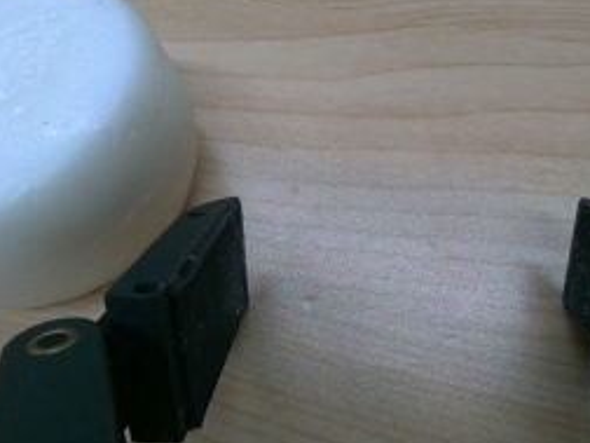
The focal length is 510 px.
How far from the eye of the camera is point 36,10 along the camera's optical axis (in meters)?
0.101

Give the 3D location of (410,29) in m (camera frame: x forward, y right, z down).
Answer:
(0.140, 0.033, -0.054)

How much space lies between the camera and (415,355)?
0.322 feet

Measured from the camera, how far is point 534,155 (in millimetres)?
116

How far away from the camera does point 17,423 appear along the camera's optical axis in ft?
0.174

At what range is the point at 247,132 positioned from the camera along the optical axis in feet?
0.422

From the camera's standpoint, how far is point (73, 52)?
0.312ft

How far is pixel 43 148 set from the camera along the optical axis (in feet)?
0.284

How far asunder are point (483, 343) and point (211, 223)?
5.7 cm

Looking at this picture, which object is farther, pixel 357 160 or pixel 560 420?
pixel 357 160

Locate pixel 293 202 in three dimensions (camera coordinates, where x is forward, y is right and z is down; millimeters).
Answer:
(118, 0, -4)

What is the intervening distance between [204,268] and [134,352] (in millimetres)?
15

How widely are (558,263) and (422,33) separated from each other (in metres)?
0.074

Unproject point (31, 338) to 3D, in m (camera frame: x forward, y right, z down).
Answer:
(0.066, -0.031, 0.014)

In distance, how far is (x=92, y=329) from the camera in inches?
2.60

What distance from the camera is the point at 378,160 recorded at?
0.120 meters

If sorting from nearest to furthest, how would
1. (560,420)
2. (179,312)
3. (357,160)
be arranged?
(179,312), (560,420), (357,160)

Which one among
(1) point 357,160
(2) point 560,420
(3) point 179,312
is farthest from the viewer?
(1) point 357,160

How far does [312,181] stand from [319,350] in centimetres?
3.9

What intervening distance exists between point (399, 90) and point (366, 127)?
0.015 m

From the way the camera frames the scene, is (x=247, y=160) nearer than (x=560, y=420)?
No

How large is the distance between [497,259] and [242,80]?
79mm

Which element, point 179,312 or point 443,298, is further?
point 443,298
